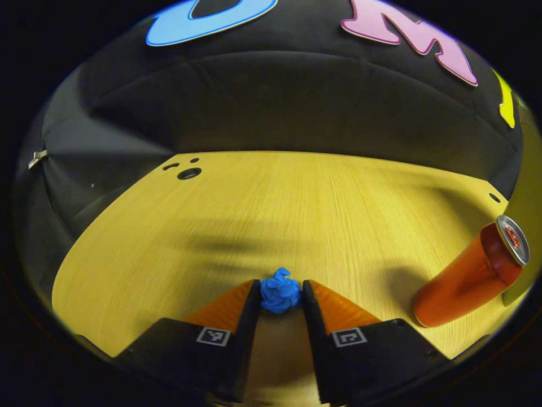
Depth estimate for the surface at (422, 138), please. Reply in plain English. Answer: Roughly 27.9 cm.
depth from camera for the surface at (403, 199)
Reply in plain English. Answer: That's 24.8 cm.
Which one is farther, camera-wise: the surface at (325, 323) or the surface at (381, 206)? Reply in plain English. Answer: It's the surface at (381, 206).
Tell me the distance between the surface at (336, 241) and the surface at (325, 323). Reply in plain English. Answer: They're about 13.0 cm apart.
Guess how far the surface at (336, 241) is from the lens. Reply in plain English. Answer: It's about 19.2 cm away.
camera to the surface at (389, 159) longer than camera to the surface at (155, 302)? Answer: Yes
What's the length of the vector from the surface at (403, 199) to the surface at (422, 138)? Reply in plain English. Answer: About 20.4 cm.
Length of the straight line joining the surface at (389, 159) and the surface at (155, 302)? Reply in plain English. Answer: approx 51.7 cm
